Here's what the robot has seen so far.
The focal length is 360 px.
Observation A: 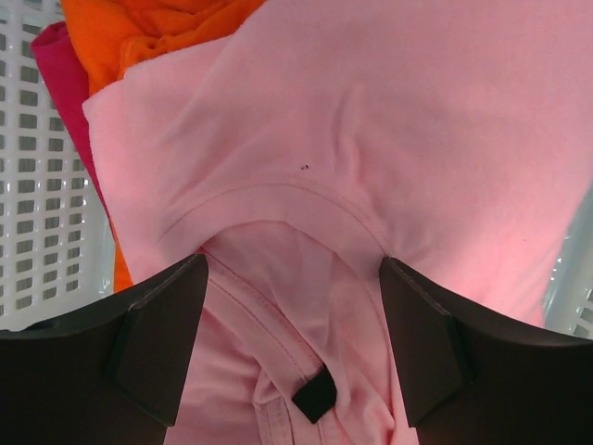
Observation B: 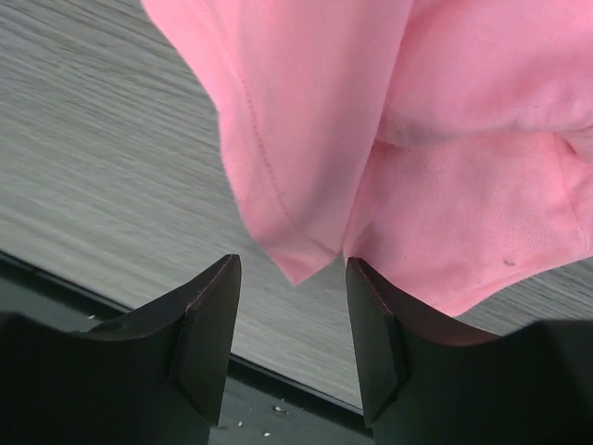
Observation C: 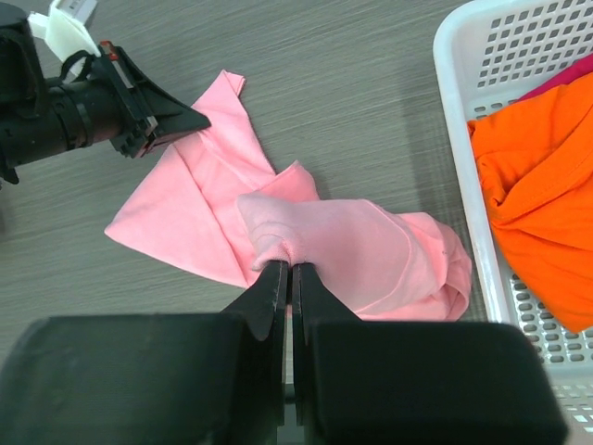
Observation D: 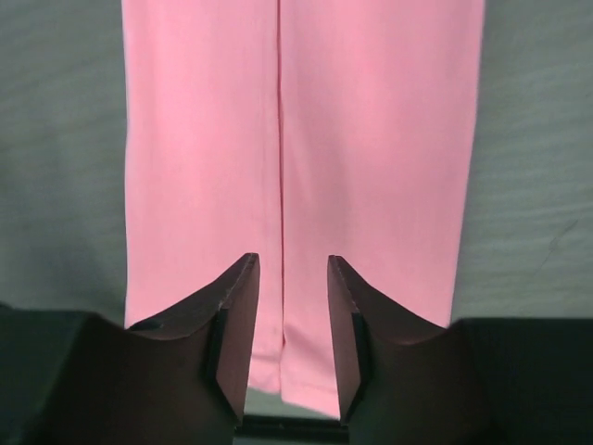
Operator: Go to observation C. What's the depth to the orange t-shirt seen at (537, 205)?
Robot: The depth is 295 mm.
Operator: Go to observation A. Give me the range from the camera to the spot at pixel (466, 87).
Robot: It's roughly 127 mm from the lens.
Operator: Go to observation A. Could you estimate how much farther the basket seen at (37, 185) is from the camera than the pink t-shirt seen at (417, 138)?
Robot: Roughly 45 mm.
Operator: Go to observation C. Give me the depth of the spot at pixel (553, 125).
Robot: Somewhere near 315 mm.
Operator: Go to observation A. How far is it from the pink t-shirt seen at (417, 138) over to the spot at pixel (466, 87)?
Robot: Somewhere around 24 mm.
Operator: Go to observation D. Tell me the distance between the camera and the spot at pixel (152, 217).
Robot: The depth is 260 mm.
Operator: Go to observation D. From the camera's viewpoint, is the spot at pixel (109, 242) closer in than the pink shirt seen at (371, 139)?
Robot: No.
